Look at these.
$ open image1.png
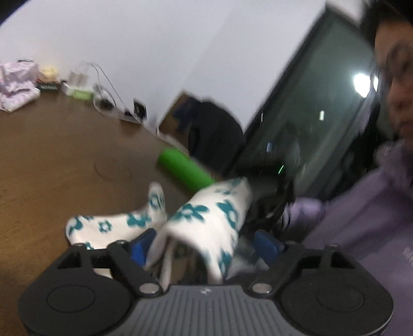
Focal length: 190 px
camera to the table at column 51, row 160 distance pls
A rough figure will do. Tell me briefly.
I'd say 9 inches.

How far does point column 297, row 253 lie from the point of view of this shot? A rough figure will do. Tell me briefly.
I'd say 3 inches.

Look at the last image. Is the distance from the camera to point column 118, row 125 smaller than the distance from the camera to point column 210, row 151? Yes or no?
Yes.

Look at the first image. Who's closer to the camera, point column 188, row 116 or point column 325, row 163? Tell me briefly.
Point column 188, row 116, it seems.

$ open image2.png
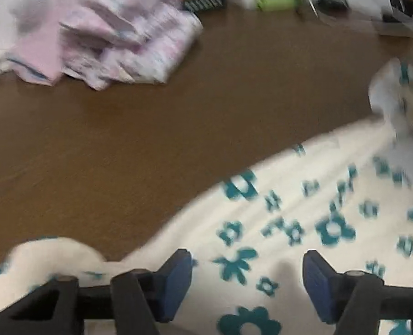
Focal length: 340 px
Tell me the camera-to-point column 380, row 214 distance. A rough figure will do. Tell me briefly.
8 inches from the camera.

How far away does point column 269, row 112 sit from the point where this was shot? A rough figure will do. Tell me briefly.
Roughly 12 inches from the viewpoint.

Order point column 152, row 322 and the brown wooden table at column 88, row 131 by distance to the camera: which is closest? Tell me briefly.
Point column 152, row 322, it seems.

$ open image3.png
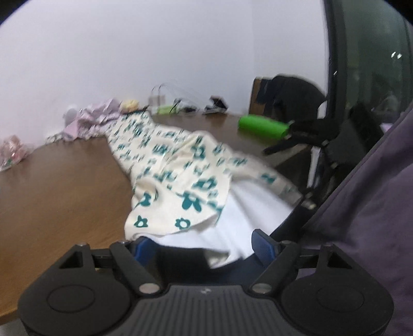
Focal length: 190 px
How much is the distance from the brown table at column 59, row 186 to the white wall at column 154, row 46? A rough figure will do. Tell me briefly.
They're about 35 inches apart.

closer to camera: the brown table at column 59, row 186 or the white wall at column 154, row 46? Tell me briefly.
the brown table

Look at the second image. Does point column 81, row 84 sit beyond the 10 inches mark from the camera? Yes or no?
Yes.

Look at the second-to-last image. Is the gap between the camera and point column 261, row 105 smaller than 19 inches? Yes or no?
Yes.

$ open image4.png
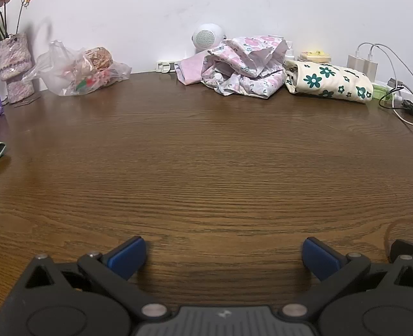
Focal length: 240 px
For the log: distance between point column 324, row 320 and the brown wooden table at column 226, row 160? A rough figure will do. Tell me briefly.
My estimate is 8 inches.

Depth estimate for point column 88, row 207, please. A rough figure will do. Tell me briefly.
It's roughly 7 inches from the lens.

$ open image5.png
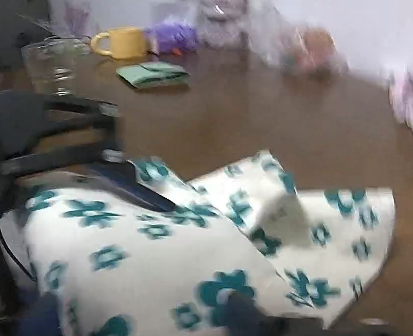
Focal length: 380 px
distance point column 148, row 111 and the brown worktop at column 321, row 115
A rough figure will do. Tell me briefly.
approx 10 inches

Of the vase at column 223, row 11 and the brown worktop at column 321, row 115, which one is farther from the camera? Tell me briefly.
The vase is farther.

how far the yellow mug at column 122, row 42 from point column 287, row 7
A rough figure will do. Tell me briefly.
Looks like 19 inches.

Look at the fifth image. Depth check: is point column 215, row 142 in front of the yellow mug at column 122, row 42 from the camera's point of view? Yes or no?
Yes.

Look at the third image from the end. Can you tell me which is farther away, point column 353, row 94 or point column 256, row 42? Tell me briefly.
Point column 256, row 42 is further away.

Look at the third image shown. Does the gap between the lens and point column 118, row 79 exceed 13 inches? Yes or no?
Yes.

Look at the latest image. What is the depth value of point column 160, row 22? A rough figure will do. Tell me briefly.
Depth: 43 inches.

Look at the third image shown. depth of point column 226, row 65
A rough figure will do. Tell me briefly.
It's about 43 inches away.

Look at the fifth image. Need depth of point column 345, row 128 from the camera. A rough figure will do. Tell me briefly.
Roughly 20 inches.

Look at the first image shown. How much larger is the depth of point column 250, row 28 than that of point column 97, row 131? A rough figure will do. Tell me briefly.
24 inches.

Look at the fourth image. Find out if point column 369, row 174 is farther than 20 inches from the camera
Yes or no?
No.

